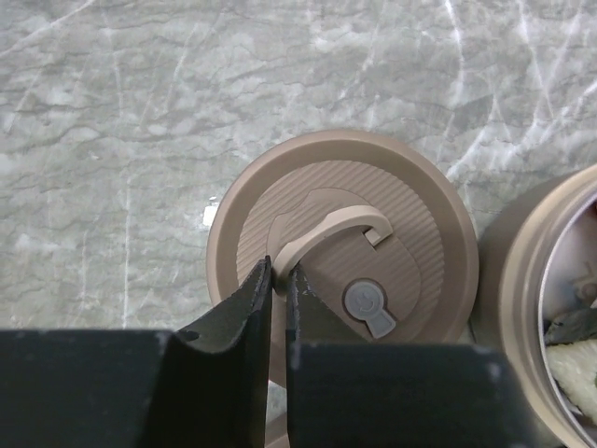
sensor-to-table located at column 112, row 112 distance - 188mm
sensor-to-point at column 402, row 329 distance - 153mm
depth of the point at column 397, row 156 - 155mm
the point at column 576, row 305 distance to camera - 158mm
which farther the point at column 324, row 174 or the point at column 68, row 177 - the point at column 68, row 177
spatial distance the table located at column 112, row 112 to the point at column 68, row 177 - 41mm
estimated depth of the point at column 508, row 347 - 124mm
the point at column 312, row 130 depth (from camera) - 180mm
